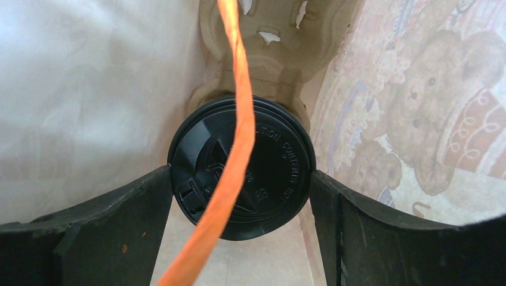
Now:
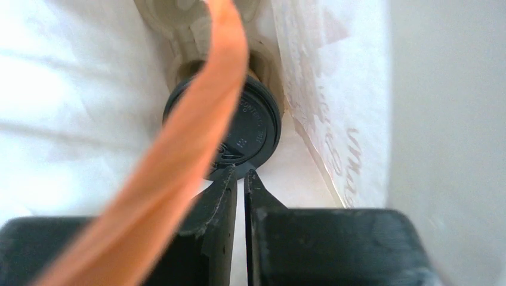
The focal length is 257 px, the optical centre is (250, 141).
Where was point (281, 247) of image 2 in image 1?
on the gripper
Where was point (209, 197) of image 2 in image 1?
on the gripper
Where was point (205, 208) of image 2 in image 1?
on the gripper
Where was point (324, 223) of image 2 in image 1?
on the gripper
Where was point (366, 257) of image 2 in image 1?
on the gripper
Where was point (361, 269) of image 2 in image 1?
on the gripper
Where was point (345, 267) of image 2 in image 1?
on the gripper
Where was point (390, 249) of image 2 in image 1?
on the gripper
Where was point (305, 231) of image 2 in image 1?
on the gripper
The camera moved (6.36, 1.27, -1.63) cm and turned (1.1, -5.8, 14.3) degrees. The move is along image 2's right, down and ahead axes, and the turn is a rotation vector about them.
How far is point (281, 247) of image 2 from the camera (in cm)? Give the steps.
Match in image 1: it moves with the camera, so can't triangulate
Depth by eye ≈ 3.2 cm
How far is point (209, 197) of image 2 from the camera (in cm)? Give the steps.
Match in image 1: it moves with the camera, so can't triangulate
Depth by eye ≈ 9.7 cm
